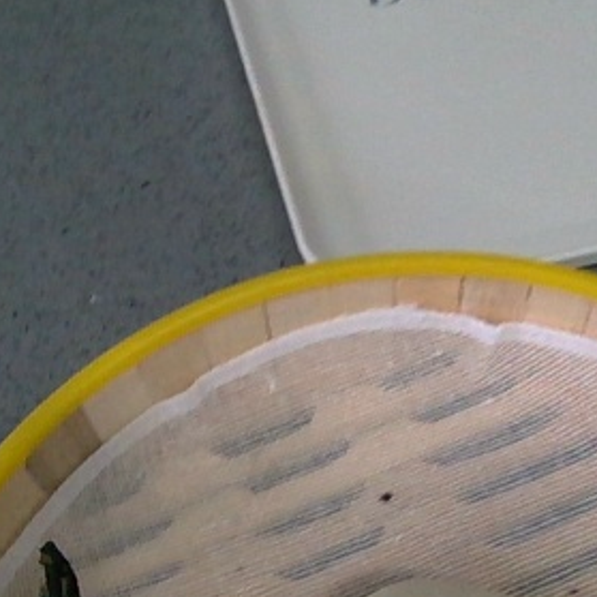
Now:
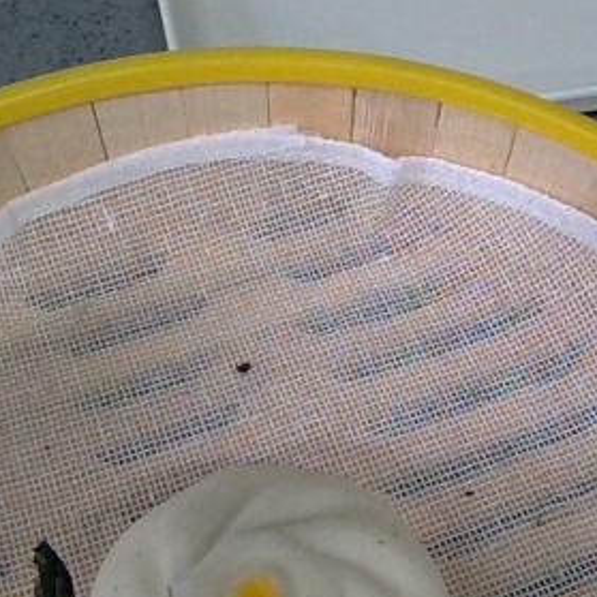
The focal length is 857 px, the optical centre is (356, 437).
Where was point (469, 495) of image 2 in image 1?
[574, 592]
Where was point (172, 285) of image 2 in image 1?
[323, 432]
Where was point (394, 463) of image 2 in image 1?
[512, 569]
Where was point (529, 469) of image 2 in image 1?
out of view
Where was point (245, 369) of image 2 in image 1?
[387, 498]
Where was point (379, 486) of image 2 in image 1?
[501, 589]
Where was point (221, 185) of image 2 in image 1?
[357, 350]
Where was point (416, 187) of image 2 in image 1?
[512, 344]
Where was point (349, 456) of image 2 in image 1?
[476, 565]
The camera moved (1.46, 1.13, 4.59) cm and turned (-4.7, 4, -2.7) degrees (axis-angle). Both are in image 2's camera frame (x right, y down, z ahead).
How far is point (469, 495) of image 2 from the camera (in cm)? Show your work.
Match in image 1: (574, 592)
Lens distortion: small
With the camera's turn undone = (574, 592) rotated by (4.7, -4, 2.7) degrees = (503, 527)
Disparity in x = 503 - 469 = 34 px
Pixels from centre = 503 - 356 = 147 px
Depth = (focal length × move right - pixels from centre × move ahead) / disparity = (857 × 1.46 - 147 × 4.59) / 34 = (1251.22 - 674.73) / 34 = 576.49 / 34 = 17.0 cm
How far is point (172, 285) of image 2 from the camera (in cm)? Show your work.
Match in image 1: (323, 432)
Lens distortion: small
With the camera's turn undone = (323, 432) rotated by (4.7, -4, 2.7) degrees = (265, 358)
Disparity in x = 265 - 172 = 93 px
Pixels from centre = 265 - 356 = -91 px
Depth = (focal length × move right - pixels from centre × move ahead) / disparity = (857 × 1.46 - (-91) × 4.59) / 93 = (1251.22 - (-417.69)) / 93 = 1668.91 / 93 = 17.9 cm
